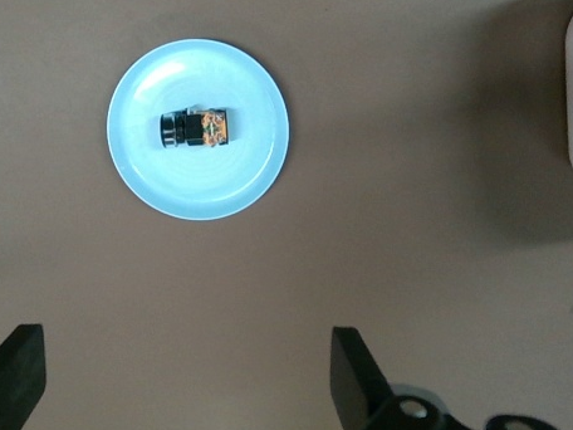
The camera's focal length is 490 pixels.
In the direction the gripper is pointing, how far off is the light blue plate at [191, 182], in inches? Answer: 13.9
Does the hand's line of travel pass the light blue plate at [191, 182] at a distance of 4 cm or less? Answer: yep
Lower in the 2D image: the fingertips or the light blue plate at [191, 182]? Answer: the fingertips
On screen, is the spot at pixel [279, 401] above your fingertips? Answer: nope
